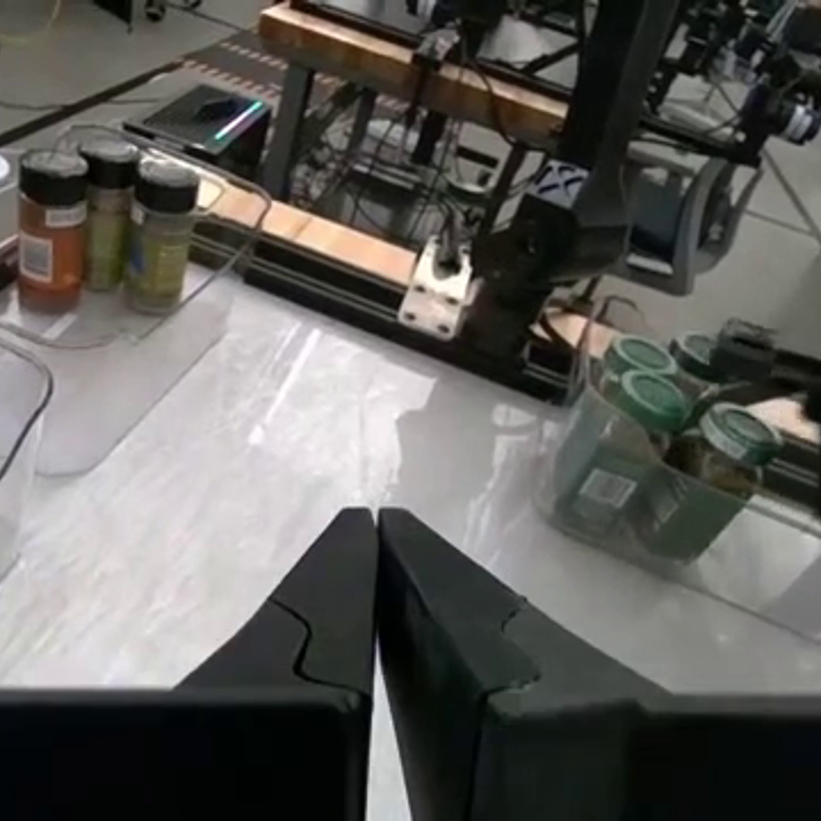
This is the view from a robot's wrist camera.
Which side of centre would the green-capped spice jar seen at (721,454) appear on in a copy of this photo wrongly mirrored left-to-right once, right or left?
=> left
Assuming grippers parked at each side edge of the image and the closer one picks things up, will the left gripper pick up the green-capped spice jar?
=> no
